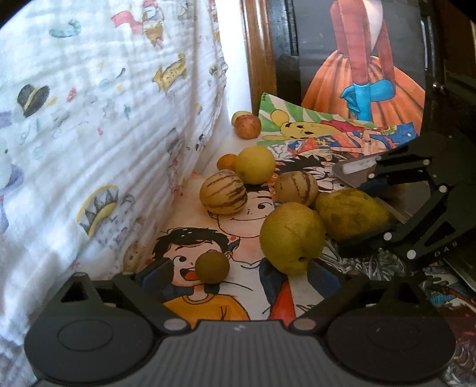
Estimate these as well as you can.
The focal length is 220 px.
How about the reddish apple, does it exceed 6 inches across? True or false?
False.
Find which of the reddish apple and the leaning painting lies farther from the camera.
The leaning painting.
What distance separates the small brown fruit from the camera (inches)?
Approx. 6.6 inches.
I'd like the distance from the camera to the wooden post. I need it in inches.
Approx. 19.9 inches.
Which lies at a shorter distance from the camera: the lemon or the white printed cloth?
The white printed cloth.
